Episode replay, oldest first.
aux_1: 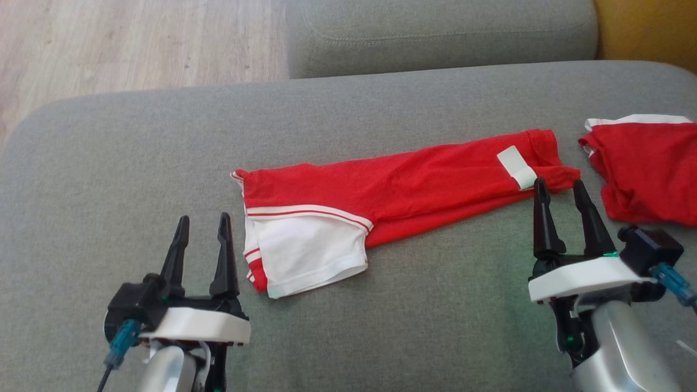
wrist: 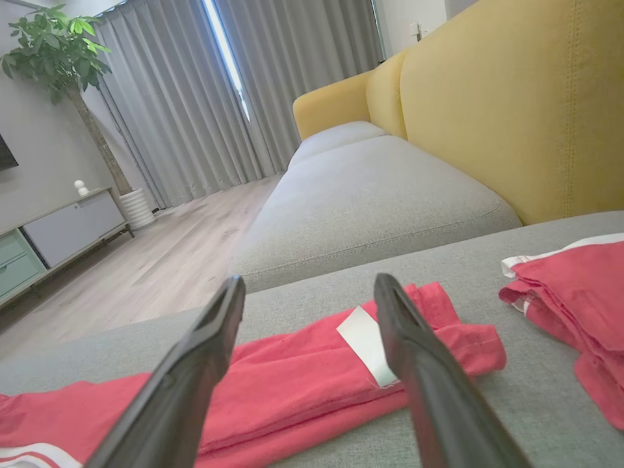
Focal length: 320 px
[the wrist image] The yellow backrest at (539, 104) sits 48 cm from the camera.
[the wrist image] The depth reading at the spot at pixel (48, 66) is 259 cm.
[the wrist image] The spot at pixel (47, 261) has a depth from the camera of 202 cm.
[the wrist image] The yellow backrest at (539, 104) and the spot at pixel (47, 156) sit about 334 cm from each other.
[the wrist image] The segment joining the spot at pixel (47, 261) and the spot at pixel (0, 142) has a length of 96 cm.
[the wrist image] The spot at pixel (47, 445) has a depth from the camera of 22 cm.
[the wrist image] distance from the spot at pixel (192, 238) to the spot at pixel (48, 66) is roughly 194 cm
